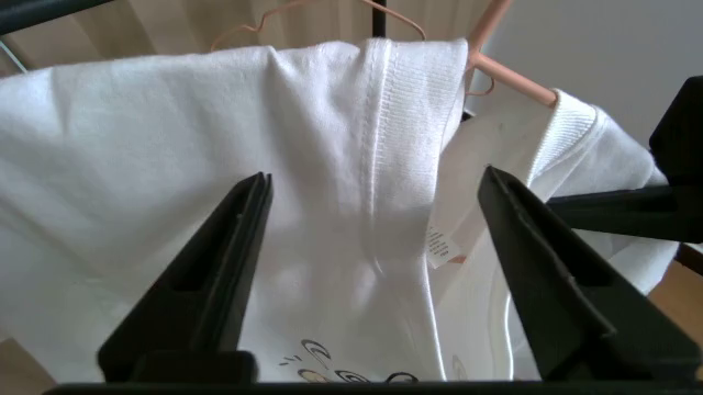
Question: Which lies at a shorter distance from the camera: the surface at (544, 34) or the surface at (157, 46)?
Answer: The surface at (157, 46)

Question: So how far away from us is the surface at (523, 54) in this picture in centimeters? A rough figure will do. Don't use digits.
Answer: One hundred thirty-four centimetres

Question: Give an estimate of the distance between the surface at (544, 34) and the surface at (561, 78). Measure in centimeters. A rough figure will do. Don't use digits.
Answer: Seventeen centimetres

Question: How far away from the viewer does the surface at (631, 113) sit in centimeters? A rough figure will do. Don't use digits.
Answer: One hundred eighteen centimetres

